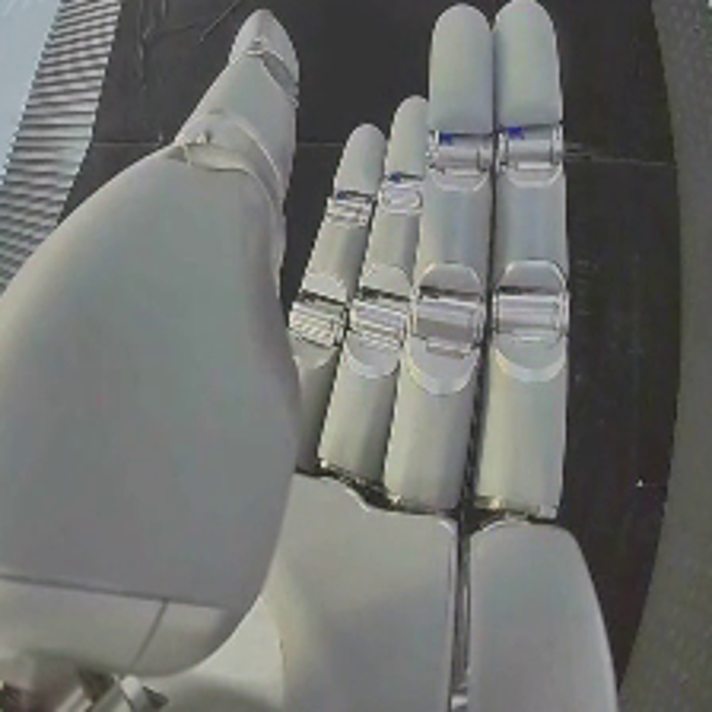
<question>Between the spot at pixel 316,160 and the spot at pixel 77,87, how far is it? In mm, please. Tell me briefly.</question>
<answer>The spot at pixel 77,87 and the spot at pixel 316,160 are 817 millimeters apart.</answer>
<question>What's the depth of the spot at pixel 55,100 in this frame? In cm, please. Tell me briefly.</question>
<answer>Looking through the camera, the spot at pixel 55,100 is about 97.7 centimeters away.</answer>
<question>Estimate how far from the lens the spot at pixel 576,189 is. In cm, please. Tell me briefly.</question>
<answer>The spot at pixel 576,189 lies at roughly 69.1 centimeters from the camera.</answer>
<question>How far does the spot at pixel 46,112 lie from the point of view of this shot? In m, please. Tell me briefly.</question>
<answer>The camera sees the spot at pixel 46,112 at a depth of 0.985 meters.</answer>
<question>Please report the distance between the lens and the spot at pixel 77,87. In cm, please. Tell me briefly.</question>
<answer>Relative to the camera, the spot at pixel 77,87 sits at a depth of 95.5 centimeters.</answer>
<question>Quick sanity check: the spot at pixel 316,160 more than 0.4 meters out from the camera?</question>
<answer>Yes.</answer>
